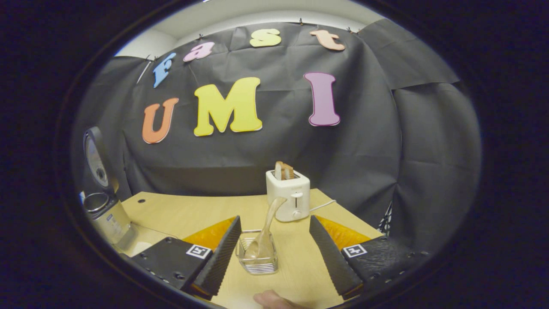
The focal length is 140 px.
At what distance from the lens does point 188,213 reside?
1.690ft

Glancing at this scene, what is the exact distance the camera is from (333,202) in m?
0.568

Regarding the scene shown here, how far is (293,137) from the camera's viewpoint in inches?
24.61

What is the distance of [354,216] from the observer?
430 millimetres

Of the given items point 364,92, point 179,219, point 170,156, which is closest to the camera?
point 179,219

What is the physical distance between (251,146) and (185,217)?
18.64 inches

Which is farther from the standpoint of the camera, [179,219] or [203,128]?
[203,128]

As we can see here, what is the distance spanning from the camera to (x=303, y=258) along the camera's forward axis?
0.893ft

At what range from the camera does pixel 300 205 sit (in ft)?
1.442

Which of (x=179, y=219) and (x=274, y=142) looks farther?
(x=274, y=142)

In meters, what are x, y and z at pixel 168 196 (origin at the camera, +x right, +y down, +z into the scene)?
(-0.644, 0.203, 0.679)

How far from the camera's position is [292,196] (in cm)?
42.2

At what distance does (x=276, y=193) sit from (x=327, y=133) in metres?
0.407

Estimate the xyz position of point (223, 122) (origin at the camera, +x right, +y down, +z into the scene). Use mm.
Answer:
(-236, -248, 625)

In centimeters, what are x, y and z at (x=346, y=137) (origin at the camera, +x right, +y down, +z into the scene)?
(36.1, -16.9, 60.9)

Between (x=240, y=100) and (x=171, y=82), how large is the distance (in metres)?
0.614

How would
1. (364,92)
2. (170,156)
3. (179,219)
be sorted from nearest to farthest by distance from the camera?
(179,219)
(364,92)
(170,156)

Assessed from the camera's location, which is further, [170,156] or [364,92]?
[170,156]

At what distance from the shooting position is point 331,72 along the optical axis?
1.684 feet

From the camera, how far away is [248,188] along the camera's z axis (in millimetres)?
700

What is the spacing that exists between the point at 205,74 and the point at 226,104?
1.039 ft

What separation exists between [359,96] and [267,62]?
518 mm

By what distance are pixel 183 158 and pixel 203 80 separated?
523 millimetres
